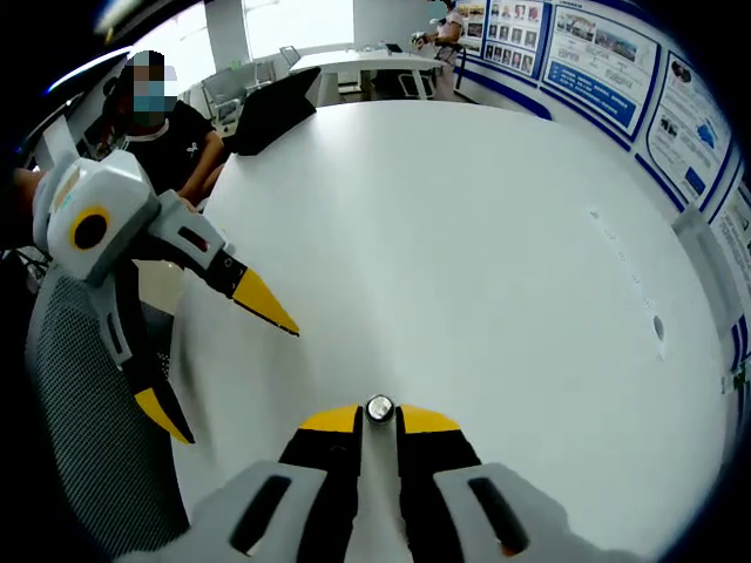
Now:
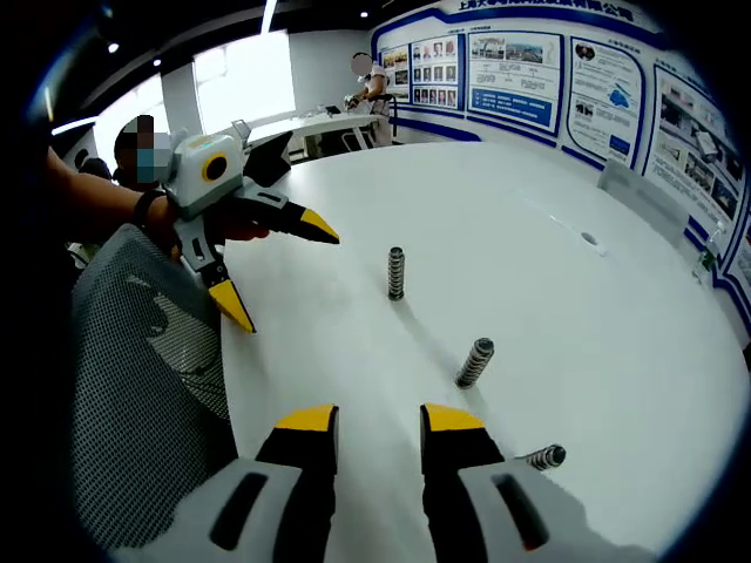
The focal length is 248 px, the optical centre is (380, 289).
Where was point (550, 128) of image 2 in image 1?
[628, 130]
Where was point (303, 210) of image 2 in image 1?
[237, 277]
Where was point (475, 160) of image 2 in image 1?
[553, 150]
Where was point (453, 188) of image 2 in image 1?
[523, 193]
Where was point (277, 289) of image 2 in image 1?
[230, 342]
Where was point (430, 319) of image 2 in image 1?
hidden
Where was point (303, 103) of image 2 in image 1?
[363, 35]
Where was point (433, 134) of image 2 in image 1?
[500, 94]
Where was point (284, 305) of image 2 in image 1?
[233, 376]
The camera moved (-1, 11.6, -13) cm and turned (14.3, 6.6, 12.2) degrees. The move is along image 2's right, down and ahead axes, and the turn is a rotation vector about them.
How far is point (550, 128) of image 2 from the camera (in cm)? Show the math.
Same point in image 1: (628, 130)
Lens distortion: too large to triangulate
Depth ~ 142.5 cm
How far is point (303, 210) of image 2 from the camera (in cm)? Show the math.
Same point in image 1: (237, 277)
Lens distortion: too large to triangulate
Depth ~ 23.4 cm
